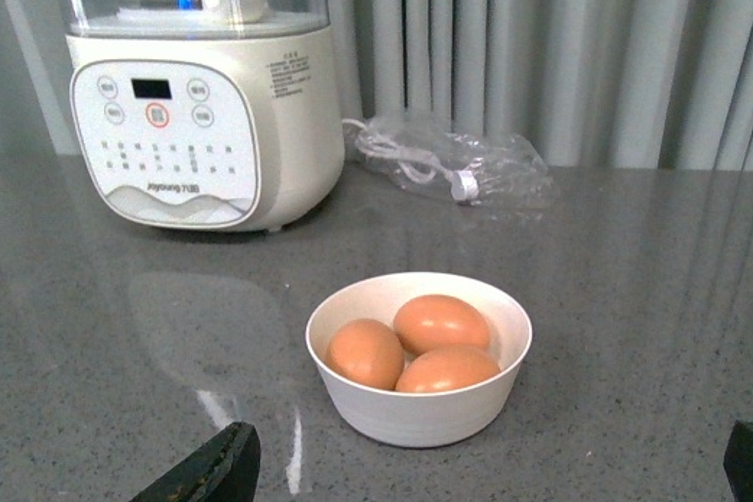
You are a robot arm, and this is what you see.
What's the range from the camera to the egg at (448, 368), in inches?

11in

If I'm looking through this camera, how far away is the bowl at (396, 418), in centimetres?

27cm

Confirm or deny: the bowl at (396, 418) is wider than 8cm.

yes

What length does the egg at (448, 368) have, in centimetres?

5cm

